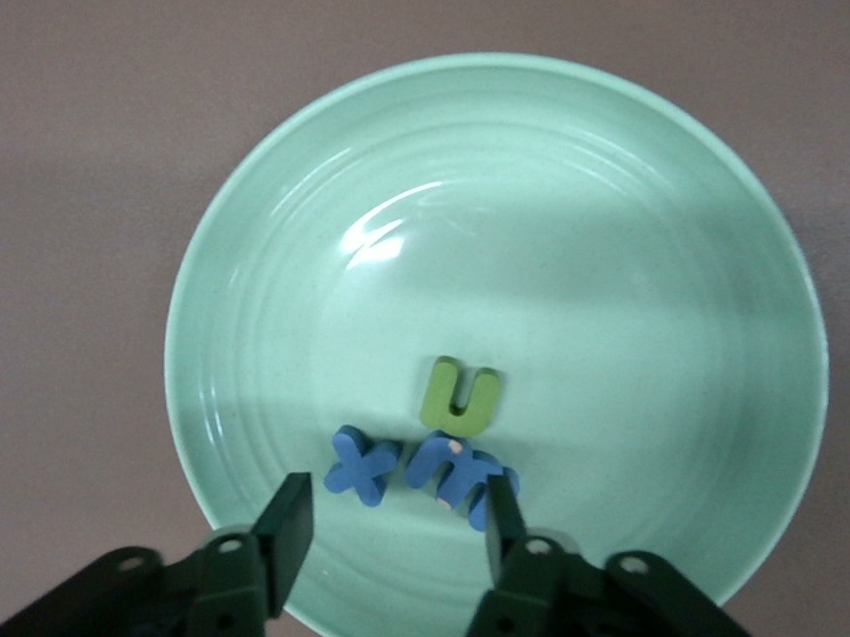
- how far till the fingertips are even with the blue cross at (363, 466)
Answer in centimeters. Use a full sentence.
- The forward offset of the blue cross at (363, 466) from the gripper's fingertips along the approach axis is 1.9 cm.
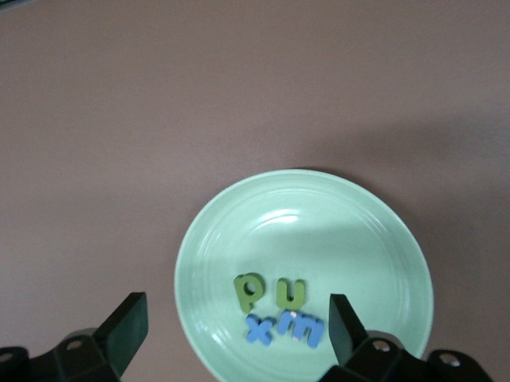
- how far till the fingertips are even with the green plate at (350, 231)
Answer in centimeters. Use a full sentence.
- The forward offset of the green plate at (350, 231) from the gripper's fingertips along the approach axis is 8.3 cm.
